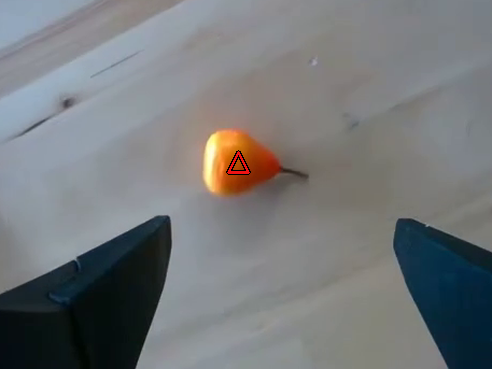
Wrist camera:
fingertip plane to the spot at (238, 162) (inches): 1.8
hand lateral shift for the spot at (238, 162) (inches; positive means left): 0.6
